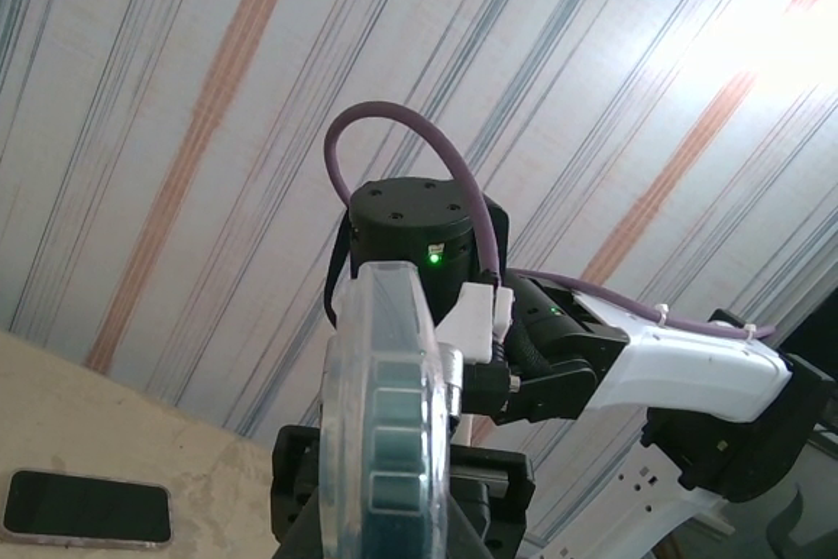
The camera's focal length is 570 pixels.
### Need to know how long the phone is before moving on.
14.5 centimetres.

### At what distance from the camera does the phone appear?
50.6 centimetres.

